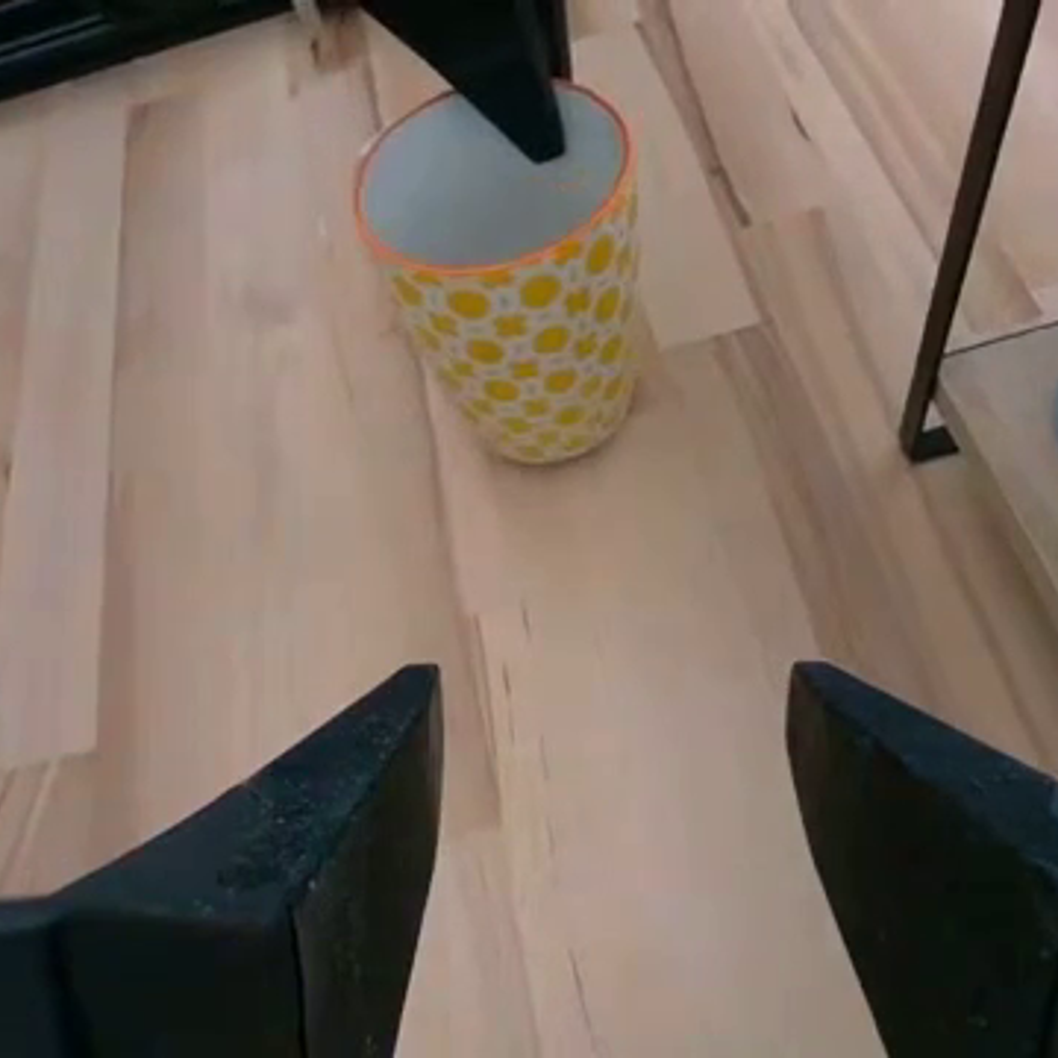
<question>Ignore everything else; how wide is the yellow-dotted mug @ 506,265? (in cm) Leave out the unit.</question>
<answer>8.0</answer>
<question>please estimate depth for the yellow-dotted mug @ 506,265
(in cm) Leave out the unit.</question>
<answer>26.5</answer>
